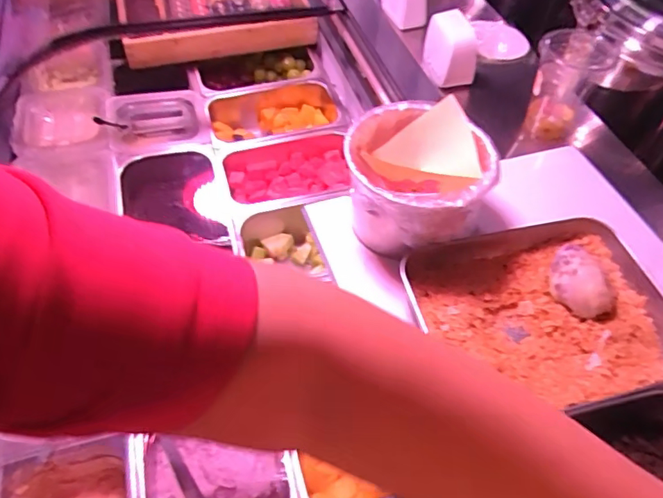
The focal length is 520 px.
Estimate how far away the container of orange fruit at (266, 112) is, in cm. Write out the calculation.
Endpoints: (210, 123), (335, 101)
True size ≈ 25.7 cm
Size in the image = √((335 − 210)² + (123 − 101)²) = 127 px
Depth = focal length × true size ÷ size in the image = 520 × 25.7 ÷ 127 = 105.2 cm
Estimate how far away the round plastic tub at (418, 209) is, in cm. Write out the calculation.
Endpoints: (345, 161), (499, 161)
True size ≈ 17.3 cm
Size in the image = 499 − 345 = 154 px
Depth = focal length × true size ÷ size in the image = 520 × 17.3 ÷ 154 = 58.4 cm
